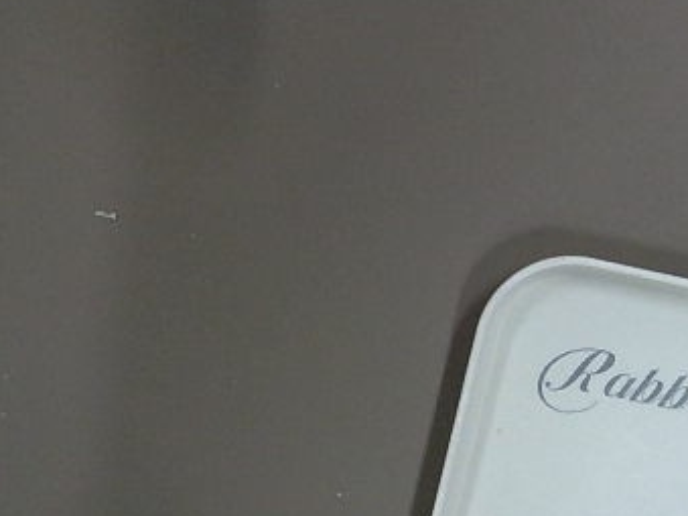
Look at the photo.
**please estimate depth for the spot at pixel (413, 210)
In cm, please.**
35 centimetres

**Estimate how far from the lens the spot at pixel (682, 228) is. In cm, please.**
34 centimetres

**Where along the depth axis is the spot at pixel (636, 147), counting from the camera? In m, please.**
0.34 metres

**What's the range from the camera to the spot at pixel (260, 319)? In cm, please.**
36 centimetres

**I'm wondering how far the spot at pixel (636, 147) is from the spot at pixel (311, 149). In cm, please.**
12 centimetres

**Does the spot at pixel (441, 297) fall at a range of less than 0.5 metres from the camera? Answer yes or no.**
Yes

